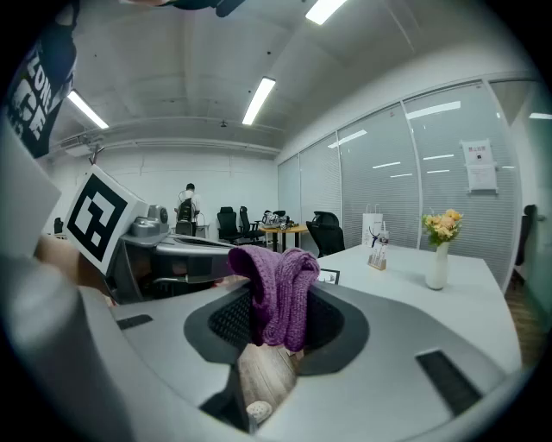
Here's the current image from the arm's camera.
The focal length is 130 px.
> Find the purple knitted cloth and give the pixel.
(279, 290)
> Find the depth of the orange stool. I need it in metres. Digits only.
no orange stool in this image
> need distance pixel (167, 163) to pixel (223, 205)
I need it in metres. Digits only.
2.03
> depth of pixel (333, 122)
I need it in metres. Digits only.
1.88
